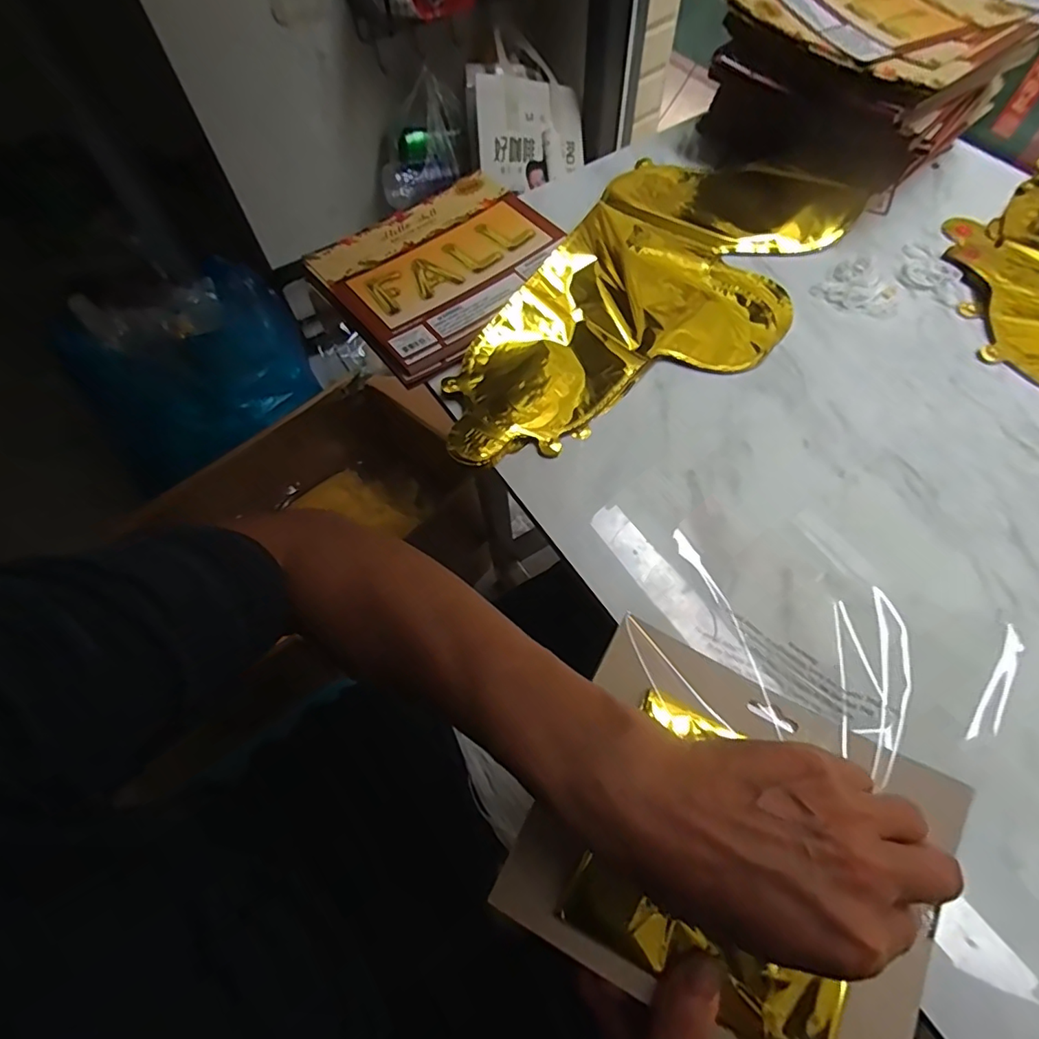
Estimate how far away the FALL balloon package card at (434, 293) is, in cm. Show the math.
Edges: (358, 333), (510, 191)
Real size ≈ 17.9 cm
Size in pixels = √((510 - 358)² + (333 - 191)²) = 208 px
Focal length ≈ 540 px
Distance from the camera = focal length · real size / size in pixels = 540 · 17.9 / 208 = 46.5 cm
